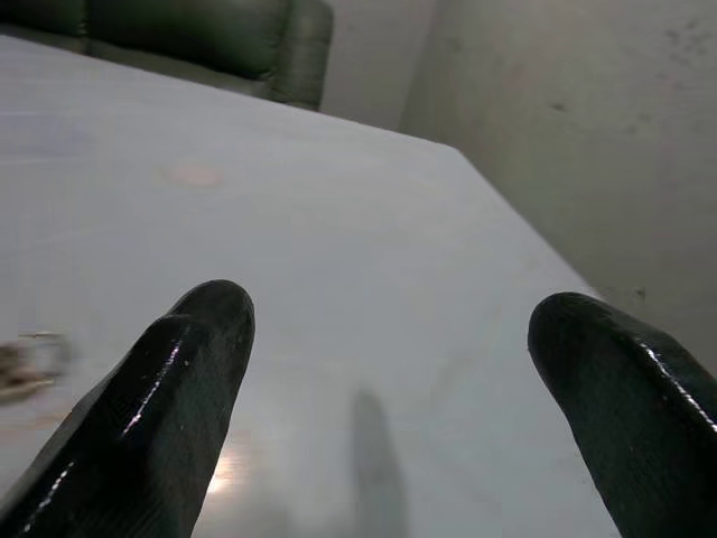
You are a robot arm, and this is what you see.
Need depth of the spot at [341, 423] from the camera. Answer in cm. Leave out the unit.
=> 19.9
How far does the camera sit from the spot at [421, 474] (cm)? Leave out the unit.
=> 18.7
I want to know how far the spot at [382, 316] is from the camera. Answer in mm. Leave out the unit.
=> 279
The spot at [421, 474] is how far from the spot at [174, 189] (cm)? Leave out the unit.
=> 27.8
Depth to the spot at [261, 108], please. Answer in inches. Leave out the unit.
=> 26.0
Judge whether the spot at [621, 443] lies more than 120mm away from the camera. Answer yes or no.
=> no
